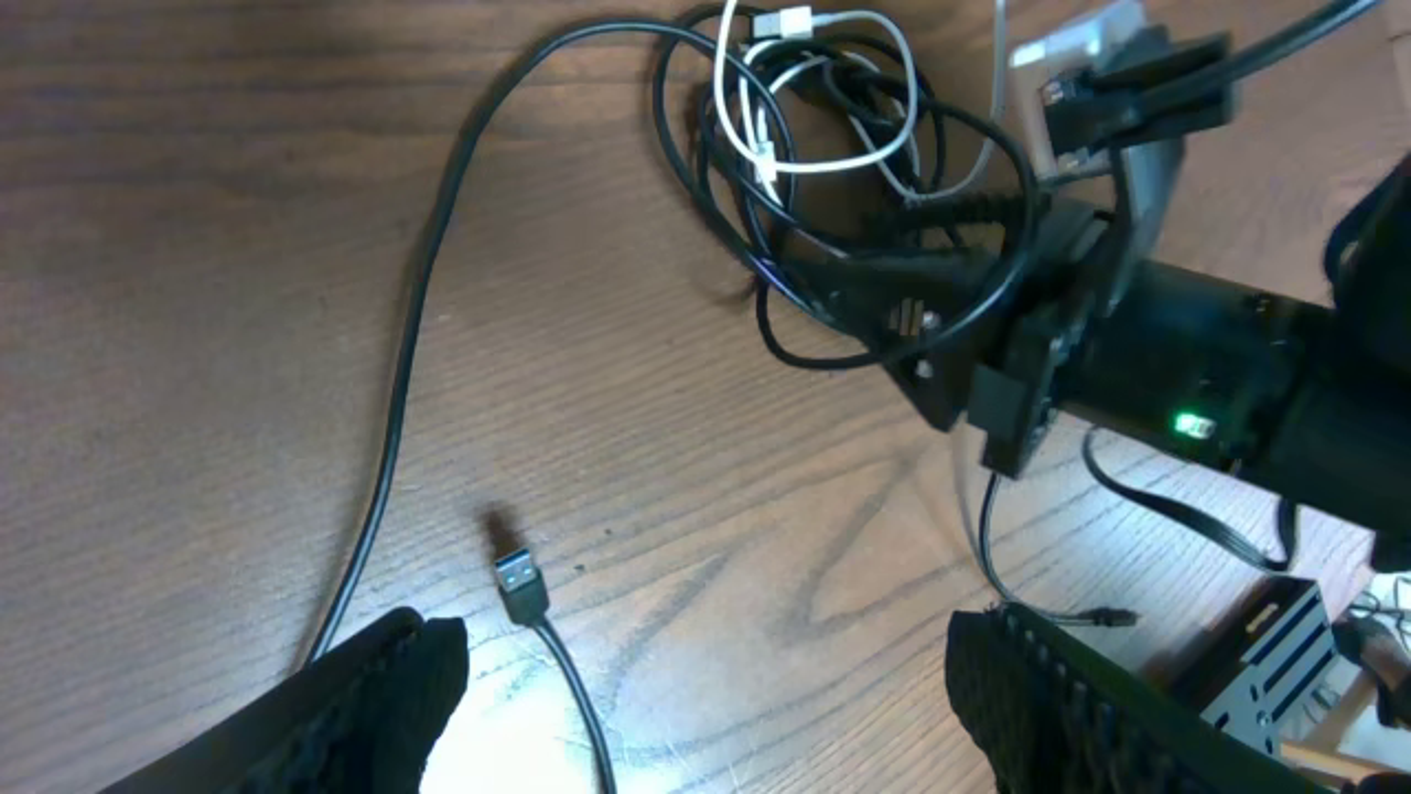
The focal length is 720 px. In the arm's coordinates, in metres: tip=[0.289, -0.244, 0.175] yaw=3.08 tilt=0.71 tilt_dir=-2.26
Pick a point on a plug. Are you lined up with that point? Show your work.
Plug: at (516, 572)
Going straight down, the gripper lands at: (476, 535)
Offset right in the image ~ 0.014 m
Offset up in the image ~ -0.013 m
Image right, in the arm's axes = (cos(yaw), sin(yaw)) = (cos(3.08), sin(3.08)) = (-0.998, 0.062)
Image up, in the arm's axes = (-sin(yaw), cos(yaw)) = (-0.062, -0.998)
Move = offset right * image right + offset up * image up = 0.014 * (-0.998, 0.062) + (-0.013) * (-0.062, -0.998) = (-0.013, 0.014) m
Target = tip + move = (0.289, -0.244) + (-0.013, 0.014) = (0.276, -0.230) m
Length of the move = sqrt((-0.013)**2 + 0.014**2) = 0.019 m
Lined up (within 0.02 m)? 0.019 < 0.02, so yes
